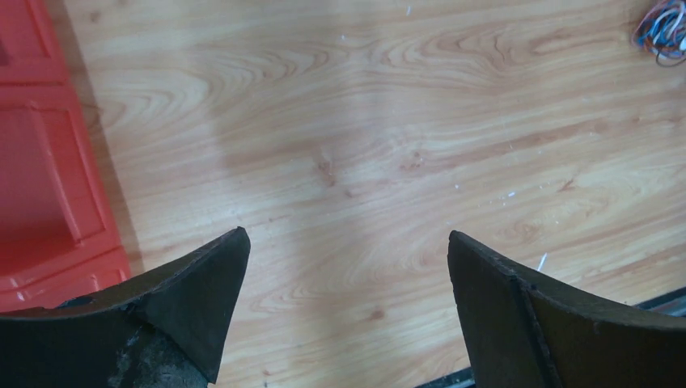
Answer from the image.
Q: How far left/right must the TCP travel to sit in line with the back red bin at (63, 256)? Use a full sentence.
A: The lateral offset of the back red bin at (63, 256) from the gripper fingertips is 193 mm to the left.
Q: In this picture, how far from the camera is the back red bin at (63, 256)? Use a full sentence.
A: The photo places the back red bin at (63, 256) at a depth of 235 mm.
